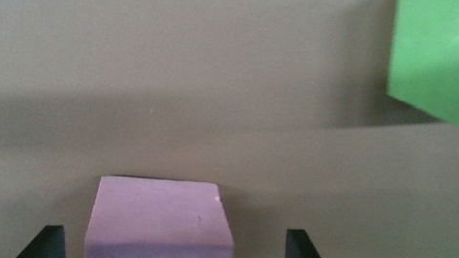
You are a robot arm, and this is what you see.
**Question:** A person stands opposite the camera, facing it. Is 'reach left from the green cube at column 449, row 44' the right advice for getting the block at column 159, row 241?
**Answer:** no

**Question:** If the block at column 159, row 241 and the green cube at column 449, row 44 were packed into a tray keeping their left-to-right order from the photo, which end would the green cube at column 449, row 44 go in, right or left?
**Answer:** right

